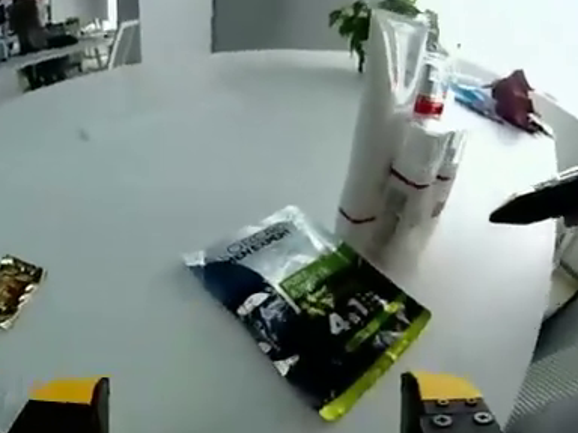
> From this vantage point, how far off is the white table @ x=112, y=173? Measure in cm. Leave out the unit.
32.8
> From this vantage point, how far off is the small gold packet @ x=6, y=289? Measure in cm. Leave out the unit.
17.6
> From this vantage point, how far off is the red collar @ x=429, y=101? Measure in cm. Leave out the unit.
22.2
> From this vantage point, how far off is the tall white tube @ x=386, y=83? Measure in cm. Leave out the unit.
18.5
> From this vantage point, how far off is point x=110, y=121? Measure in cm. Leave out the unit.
46.4
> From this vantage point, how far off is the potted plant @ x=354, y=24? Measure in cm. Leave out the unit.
88.1
